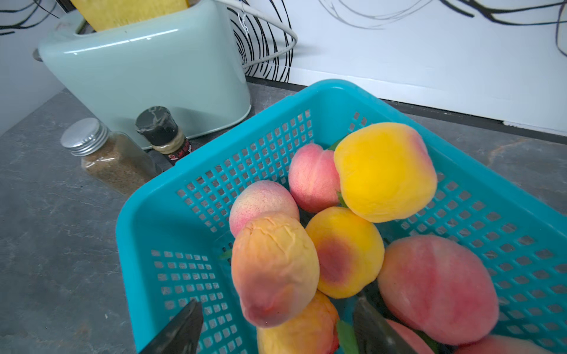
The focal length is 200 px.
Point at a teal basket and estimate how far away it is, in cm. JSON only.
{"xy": [174, 236], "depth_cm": 20.0}
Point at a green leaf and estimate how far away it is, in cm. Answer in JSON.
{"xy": [345, 331], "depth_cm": 15.3}
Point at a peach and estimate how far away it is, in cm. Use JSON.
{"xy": [436, 285], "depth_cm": 14.6}
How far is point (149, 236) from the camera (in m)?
0.173
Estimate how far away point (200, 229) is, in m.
0.229
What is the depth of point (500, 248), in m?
0.157
